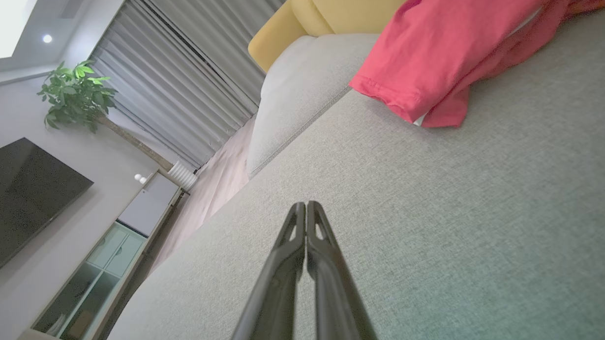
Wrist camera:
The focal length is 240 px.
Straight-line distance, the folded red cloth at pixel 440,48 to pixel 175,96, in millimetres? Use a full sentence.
A string stretched from the folded red cloth at pixel 440,48 to pixel 175,96 would measure 4006 mm.
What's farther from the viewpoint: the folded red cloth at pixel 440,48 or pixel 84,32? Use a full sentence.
Of the folded red cloth at pixel 440,48 and pixel 84,32, the more remote from the camera is pixel 84,32.
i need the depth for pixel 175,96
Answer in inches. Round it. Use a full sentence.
The distance between the lens and pixel 175,96 is 141 in.
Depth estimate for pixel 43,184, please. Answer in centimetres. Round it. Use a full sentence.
The range from the camera to pixel 43,184 is 205 cm.
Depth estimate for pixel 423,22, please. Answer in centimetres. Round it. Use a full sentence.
The camera is separated from pixel 423,22 by 22 cm.
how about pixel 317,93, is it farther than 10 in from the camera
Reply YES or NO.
YES.
